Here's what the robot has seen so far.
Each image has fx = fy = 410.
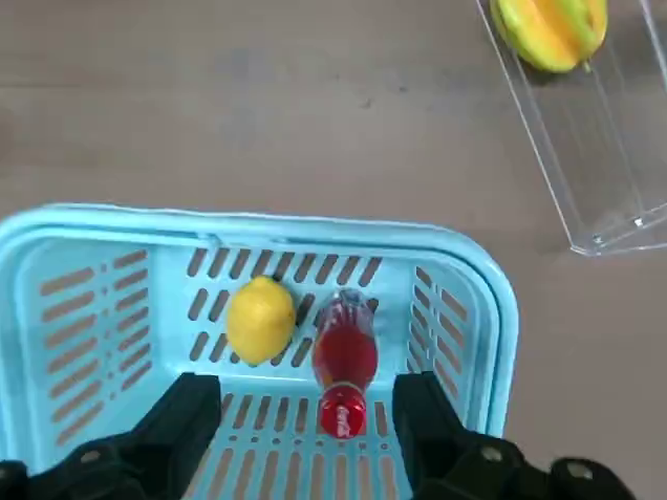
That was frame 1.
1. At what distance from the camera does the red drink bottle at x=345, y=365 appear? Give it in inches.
10.9 inches
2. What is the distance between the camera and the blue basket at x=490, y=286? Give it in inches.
9.0 inches
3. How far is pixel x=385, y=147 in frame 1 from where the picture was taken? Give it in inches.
15.2 inches
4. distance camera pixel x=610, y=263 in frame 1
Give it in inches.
15.8 inches
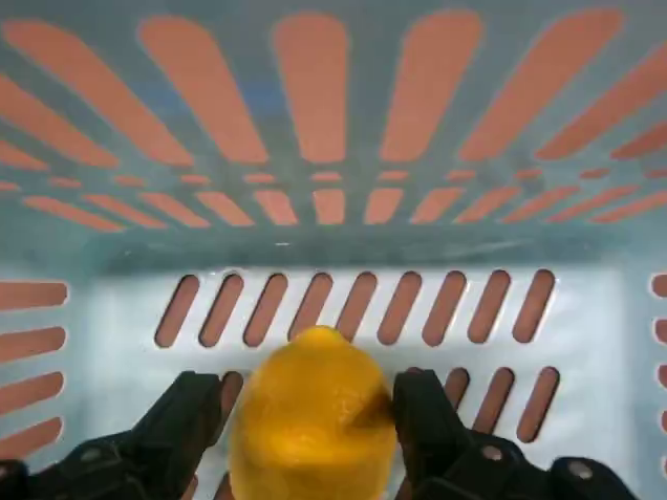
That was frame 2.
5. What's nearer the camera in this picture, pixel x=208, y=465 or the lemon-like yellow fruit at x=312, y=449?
The lemon-like yellow fruit at x=312, y=449
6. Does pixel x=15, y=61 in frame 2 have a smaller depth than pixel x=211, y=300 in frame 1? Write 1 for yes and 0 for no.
1
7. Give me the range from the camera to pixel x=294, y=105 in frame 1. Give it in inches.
15.0 inches
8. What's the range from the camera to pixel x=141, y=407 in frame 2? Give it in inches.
7.7 inches
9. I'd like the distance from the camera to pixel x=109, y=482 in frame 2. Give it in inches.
3.3 inches
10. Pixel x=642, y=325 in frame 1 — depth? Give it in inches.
16.3 inches
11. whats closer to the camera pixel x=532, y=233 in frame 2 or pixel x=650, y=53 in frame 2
Pixel x=650, y=53 in frame 2
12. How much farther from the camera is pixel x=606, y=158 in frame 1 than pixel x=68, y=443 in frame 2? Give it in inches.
8.0 inches
